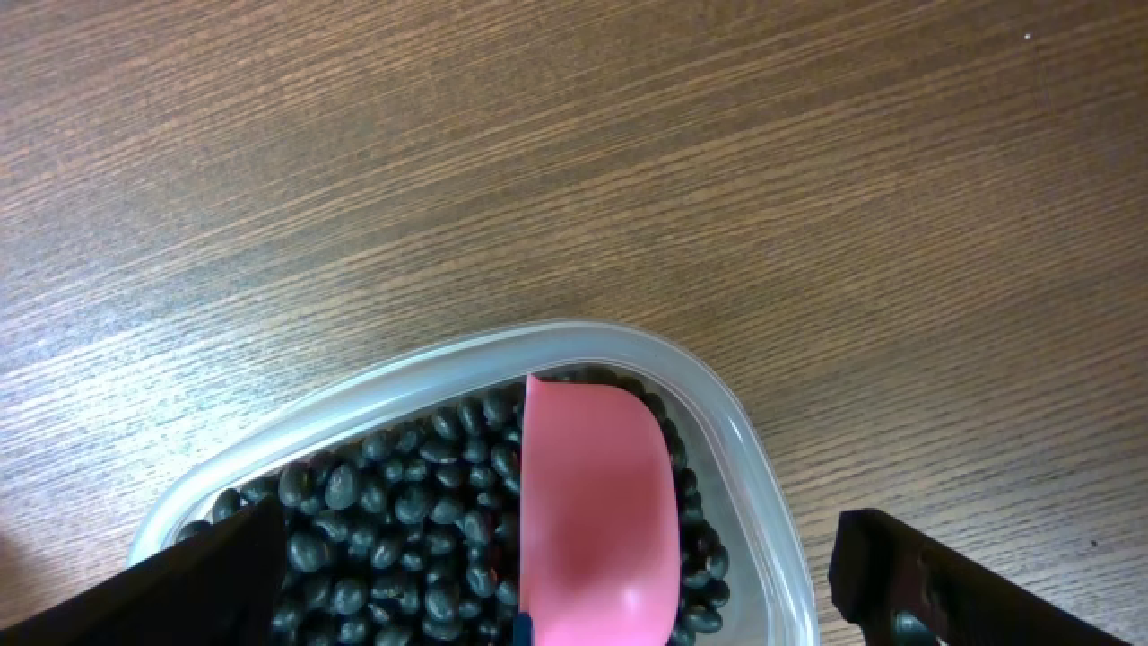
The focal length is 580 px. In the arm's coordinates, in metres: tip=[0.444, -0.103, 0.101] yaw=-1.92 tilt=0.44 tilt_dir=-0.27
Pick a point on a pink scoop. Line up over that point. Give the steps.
Pink scoop: pixel (600, 505)
Spot straight below the gripper: (574, 477)
Gap right in the picture: about 0.006 m
Gap up in the picture: about -0.006 m
Picture right, in the arm's axes = (cos(yaw), sin(yaw)) = (cos(-1.92), sin(-1.92)) = (-0.342, -0.940)
Picture up, in the arm's axes = (-sin(yaw), cos(yaw)) = (0.940, -0.342)
Move = gap right * picture right + gap up * picture up = 0.006 * (-0.342, -0.940) + (-0.006) * (0.940, -0.342) = (-0.008, -0.004) m
Target = tip + move = (0.444, -0.103) + (-0.008, -0.004) = (0.436, -0.107) m
Distance to move = sqrt((-0.008)^2 + (-0.004)^2) = 0.009 m
Lined up to begin with (within 0.02 m)? 0.009 < 0.02, so yes
